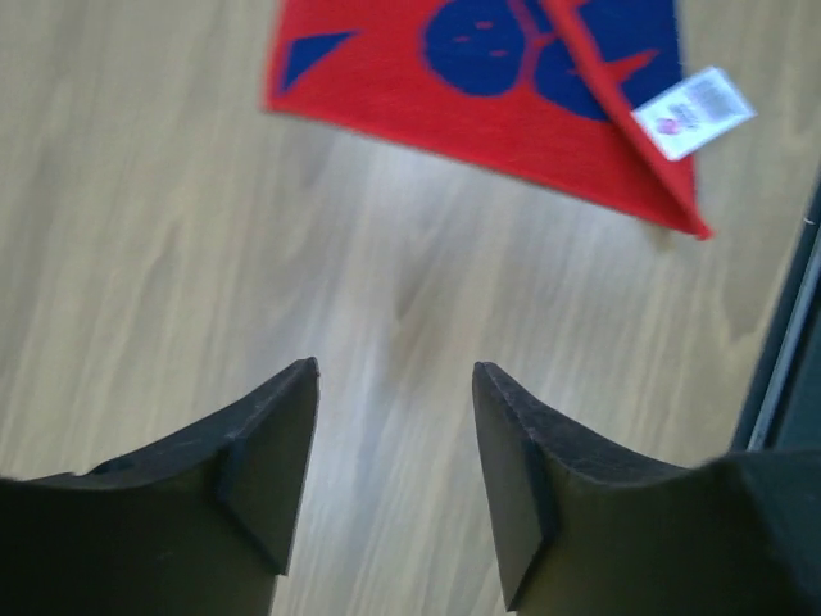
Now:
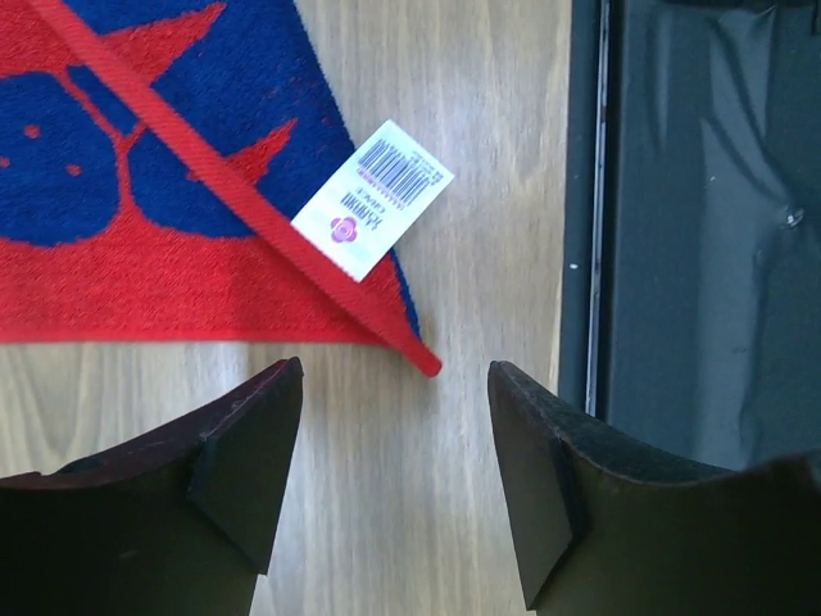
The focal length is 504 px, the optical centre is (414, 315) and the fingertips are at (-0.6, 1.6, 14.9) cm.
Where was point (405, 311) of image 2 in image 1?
[691, 195]
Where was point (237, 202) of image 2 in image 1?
[606, 91]
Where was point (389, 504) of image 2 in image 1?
[621, 347]
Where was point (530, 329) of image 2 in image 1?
[767, 248]
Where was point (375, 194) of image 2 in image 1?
[693, 110]
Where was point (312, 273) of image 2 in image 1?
[642, 148]
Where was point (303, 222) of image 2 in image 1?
[638, 115]
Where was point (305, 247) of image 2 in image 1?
[637, 131]
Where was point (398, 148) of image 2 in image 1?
[717, 85]
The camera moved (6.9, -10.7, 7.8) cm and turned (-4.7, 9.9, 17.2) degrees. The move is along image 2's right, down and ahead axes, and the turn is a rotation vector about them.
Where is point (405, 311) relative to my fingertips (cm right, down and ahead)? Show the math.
Match in image 1: (691, 195)
Lens distortion: small
Without the rotation = (691, 195) rotated by (4.7, -9.9, -17.2) degrees = (543, 99)
Parallax in y = 99 − 311 = -212 px
Pixels from centre = 99 − 315 = -216 px
Depth = (focal length × move down − pixels from centre × move ahead) ÷ parallax = (504 × (-10.7) − (-216) × 7.8) ÷ (-212) = (-5392.8 − (-1684.8)) ÷ (-212) = -3708 ÷ (-212) = 17.5 cm
Right of the camera = (x − centre x) × depth ÷ focal length = (405 − 414) × 17.5 ÷ 504 = -0.3 cm
Down from the camera = (y − centre y) × depth ÷ focal length = (311 − 315) × 17.5 ÷ 504 = -0.1 cm
Offset = (right, down, depth) − fingertips = (-0.3, -0.1, 17.5) − (-0.6, 1.6, 14.9) = (0.3, -1.7, 2.6) cm
Between the fingers? no
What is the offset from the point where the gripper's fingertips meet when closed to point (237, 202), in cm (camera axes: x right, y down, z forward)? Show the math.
Match in image 1: (606, 91)
Lens distortion: small
Without the rotation = (606, 91) rotated by (4.7, -9.9, -17.2) degrees = (439, 15)
Parallax in x = 439 − 237 = 202 px
Pixels from centre = 439 − 414 = 25 px
Depth = (focal length × move right − pixels from centre × move ahead) ÷ parallax = (504 × 6.9 − 25 × 7.8) ÷ 202 = (3477.6 − 195) ÷ 202 = 3282.6 ÷ 202 = 16.3 cm
Right of the camera = (x − centre x) × depth ÷ focal length = (237 − 414) × 16.3 ÷ 504 = -5.7 cm
Down from the camera = (y − centre y) × depth ÷ focal length = (202 − 315) × 16.3 ÷ 504 = -3.7 cm
Offset = (right, down, depth) − fingertips = (-5.7, -3.7, 16.3) − (-0.6, 1.6, 14.9) = (-5.1, -5.3, 1.4) cm
Between the fingers? no
